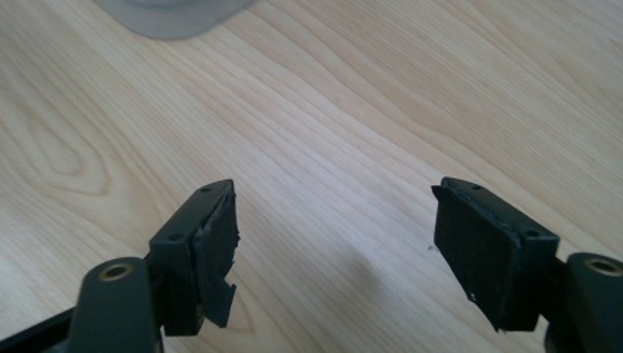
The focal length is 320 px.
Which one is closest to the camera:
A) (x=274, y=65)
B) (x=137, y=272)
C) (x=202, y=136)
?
(x=137, y=272)

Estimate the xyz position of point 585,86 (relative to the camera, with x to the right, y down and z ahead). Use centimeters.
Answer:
(17.1, -5.6, 19.7)

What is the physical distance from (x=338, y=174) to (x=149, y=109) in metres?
0.09

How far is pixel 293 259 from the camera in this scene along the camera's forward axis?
12.5 centimetres

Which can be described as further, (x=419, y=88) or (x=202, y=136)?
(x=419, y=88)

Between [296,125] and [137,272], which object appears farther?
[296,125]

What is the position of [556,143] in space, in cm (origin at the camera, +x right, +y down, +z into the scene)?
(13.4, -1.8, 17.4)

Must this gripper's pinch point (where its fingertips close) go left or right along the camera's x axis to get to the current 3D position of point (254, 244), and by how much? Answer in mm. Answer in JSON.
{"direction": "left", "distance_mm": 31}

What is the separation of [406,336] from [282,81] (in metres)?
0.12

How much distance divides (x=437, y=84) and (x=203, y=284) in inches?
6.34

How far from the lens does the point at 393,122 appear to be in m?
0.16

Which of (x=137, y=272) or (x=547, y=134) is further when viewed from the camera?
(x=547, y=134)

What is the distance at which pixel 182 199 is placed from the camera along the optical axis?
0.417 ft

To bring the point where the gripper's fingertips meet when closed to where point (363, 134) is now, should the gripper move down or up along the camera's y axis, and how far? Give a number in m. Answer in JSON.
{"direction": "up", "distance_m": 0.027}

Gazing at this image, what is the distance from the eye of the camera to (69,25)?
0.503 feet

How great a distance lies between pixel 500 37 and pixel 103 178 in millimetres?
236

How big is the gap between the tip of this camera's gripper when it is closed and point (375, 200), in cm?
3.5

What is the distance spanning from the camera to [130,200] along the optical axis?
0.12 meters

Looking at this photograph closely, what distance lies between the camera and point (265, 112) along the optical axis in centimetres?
15.1

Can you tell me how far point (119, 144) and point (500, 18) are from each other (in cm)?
24.1

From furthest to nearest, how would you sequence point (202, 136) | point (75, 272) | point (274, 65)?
point (274, 65) > point (202, 136) > point (75, 272)

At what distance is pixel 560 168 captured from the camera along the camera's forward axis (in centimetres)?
16.7

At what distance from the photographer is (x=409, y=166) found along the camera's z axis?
0.498 ft

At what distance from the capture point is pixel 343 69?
17.0cm

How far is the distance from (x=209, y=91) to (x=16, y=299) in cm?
10.4

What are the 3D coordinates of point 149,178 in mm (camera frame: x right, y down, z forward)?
(-65, 1, 128)

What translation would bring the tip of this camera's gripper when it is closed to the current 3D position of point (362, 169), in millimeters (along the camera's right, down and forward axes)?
(15, -10, 34)
